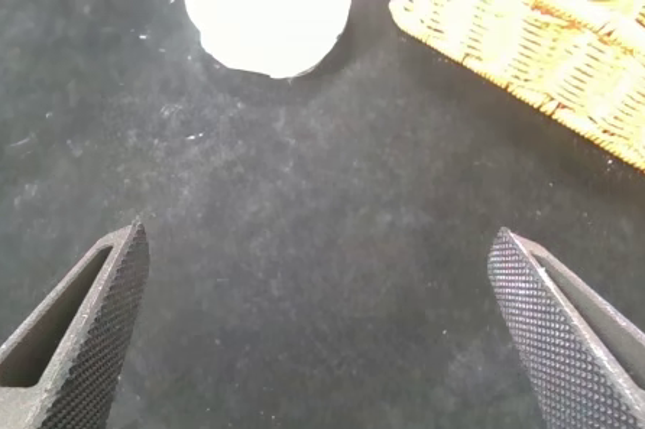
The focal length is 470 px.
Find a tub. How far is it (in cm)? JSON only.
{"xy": [263, 33], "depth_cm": 30.1}
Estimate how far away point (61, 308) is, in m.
0.09
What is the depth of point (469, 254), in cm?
24.7
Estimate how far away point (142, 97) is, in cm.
31.8
